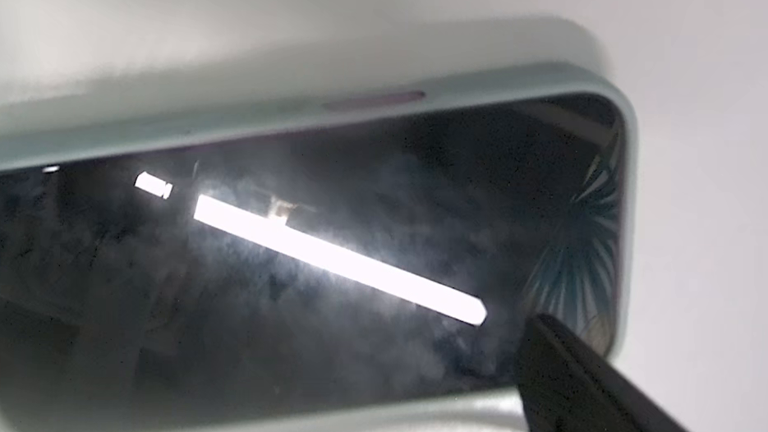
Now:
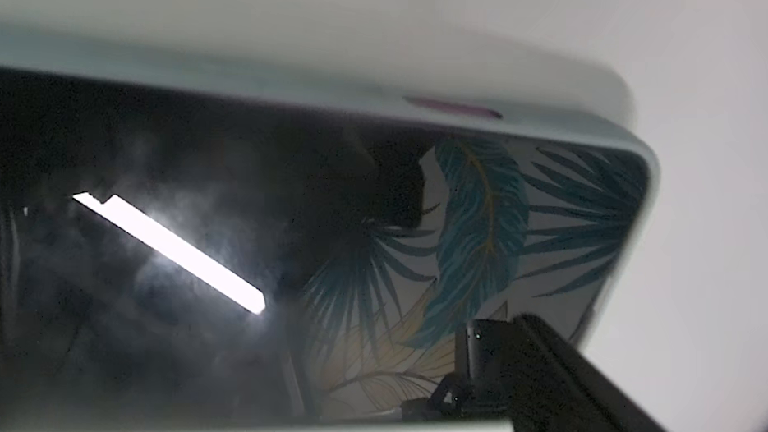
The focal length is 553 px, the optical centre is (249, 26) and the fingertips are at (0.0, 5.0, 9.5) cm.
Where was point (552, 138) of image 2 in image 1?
[483, 102]
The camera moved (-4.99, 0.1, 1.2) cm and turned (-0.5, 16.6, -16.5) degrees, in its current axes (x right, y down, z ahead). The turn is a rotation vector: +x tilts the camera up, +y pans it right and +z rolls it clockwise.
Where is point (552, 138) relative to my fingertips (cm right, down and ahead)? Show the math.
In image 1: (483, 102)
Lens distortion: small
Corrected for the turn = (483, 102) rotated by (0.5, -16.6, 16.5) degrees = (285, 129)
Shift in x = 285 - 552 = -267 px
Pixels from centre = 285 - 249 = 36 px
Depth = (focal length · move right - pixels from centre · move ahead) / shift = (553 · (-4.99) - 36 · 1.2) / (-267) = (-2759.47 - 43.2) / (-267) = -2802.67 / (-267) = 10.5 cm
Right of the camera = (x - centre x) · depth / focal length = (552 - 249) · 10.5 / 553 = 5.8 cm
Down from the camera = (y - centre y) · depth / focal length = (138 - 26) · 10.5 / 553 = 2.1 cm
From the fingertips = (right, down, depth) - fingertips = (5.8, 2.1, 10.5) - (0.0, 5.0, 9.5) = (5.8, -2.9, 1.0) cm
Would closing now pinch that exact spot? no
